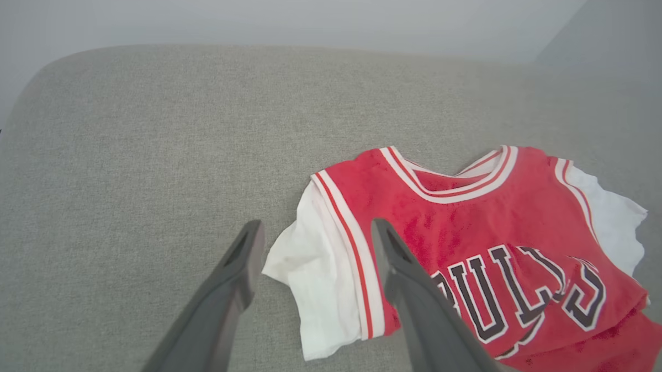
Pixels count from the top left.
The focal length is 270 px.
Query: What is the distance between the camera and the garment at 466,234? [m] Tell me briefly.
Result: The garment at 466,234 sits 0.239 m from the camera.
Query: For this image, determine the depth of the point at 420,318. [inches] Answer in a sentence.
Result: From the lens, the point at 420,318 is about 2.5 in away.
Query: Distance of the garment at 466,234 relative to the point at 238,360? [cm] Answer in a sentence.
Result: The vector from the point at 238,360 to the garment at 466,234 has a length of 21.2 cm.
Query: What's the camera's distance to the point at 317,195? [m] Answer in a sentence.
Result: Along the camera's viewing axis, the point at 317,195 is 0.249 m out.
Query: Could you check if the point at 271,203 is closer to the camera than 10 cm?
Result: No.
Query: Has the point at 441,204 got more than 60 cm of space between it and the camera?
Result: No.
